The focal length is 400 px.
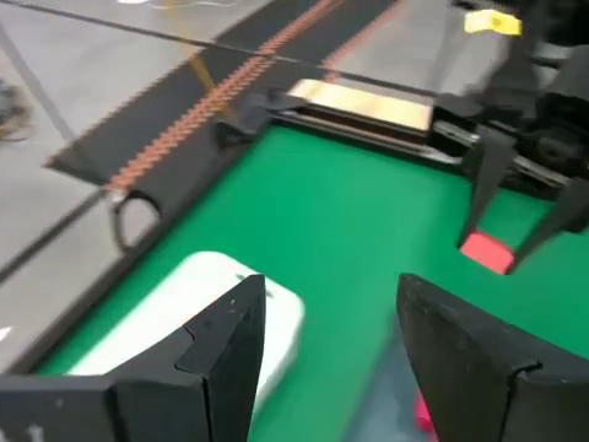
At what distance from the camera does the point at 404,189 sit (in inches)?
23.75

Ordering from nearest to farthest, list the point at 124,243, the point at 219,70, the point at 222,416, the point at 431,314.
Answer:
the point at 222,416 < the point at 431,314 < the point at 124,243 < the point at 219,70

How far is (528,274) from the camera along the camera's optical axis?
0.490 meters

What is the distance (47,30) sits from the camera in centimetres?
330.6

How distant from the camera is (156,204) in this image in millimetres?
1659

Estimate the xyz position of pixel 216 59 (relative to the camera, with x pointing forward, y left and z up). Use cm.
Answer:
(278.6, 54.6, 113.0)

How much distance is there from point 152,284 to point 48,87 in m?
2.777

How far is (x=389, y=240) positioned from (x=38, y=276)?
158.5 cm

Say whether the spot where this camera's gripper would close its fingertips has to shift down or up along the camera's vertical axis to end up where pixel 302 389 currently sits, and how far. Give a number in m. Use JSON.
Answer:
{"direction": "down", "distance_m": 0.156}

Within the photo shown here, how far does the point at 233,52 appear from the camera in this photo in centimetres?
284.8

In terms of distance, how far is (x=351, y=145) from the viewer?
0.681 meters

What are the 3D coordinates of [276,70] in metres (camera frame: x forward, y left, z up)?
(2.627, 0.118, 0.993)

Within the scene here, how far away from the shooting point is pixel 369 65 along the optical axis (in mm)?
2589

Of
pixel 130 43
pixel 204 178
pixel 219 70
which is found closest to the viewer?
pixel 204 178

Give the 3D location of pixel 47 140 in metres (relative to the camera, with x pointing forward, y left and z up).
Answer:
(2.243, 1.398, 0.454)

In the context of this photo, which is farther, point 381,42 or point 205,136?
point 381,42

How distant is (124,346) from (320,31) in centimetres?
306.4

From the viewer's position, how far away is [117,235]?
142.8 cm

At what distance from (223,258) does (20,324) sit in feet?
4.656

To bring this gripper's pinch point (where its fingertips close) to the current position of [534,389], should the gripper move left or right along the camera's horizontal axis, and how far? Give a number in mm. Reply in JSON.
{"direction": "right", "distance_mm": 22}

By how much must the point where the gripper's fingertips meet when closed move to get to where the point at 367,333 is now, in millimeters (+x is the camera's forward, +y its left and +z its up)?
(340, -72, -108)

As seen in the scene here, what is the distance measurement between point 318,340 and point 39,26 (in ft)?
13.271

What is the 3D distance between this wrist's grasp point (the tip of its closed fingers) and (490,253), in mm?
206

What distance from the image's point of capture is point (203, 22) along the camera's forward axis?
10.591 feet

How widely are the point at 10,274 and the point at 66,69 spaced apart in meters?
1.831

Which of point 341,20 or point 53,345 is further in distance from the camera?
point 341,20

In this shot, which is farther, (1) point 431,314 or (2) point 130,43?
(2) point 130,43
